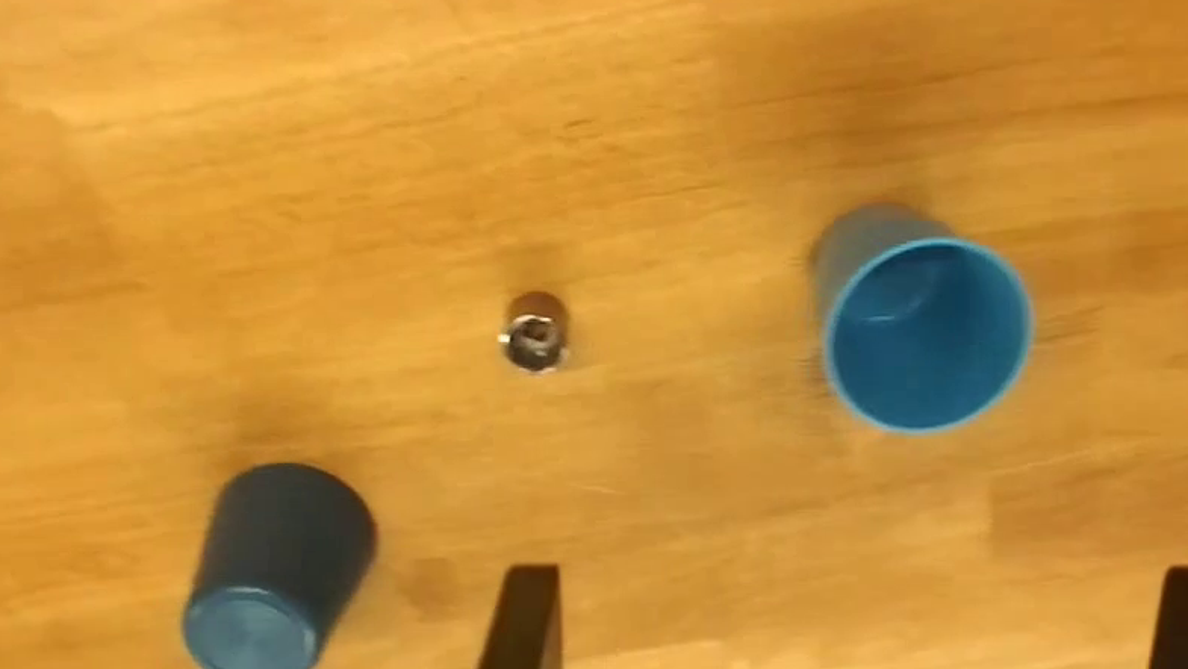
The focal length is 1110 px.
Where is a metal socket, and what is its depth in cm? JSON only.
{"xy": [533, 336], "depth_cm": 46.4}
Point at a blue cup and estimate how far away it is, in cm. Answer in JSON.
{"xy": [923, 298], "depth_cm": 46.3}
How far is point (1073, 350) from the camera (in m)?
0.499
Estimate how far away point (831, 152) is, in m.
0.453
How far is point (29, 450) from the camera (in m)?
0.506
